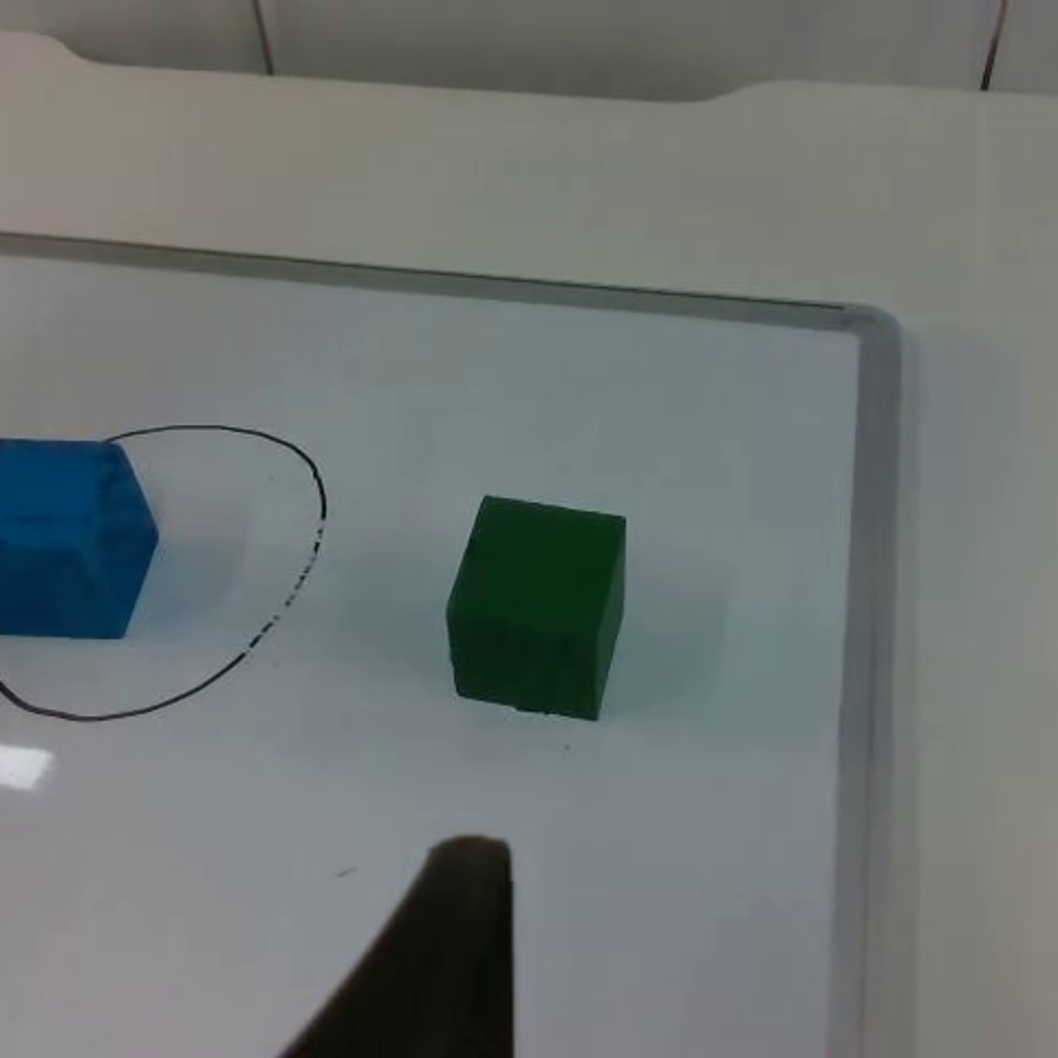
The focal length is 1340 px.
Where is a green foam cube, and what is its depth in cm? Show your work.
Location: (536, 607)
Endpoints: (518, 707), (552, 505)
Size in the image = sqrt((552 - 518)**2 + (707 - 505)**2) = 205 px
Physical size ~ 6.7 cm
Distance = focal length * physical size / size in the image = 1340 * 6.7 / 205 = 43.8 cm
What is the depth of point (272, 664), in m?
0.457
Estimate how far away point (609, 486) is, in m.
0.508
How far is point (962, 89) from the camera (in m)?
0.714
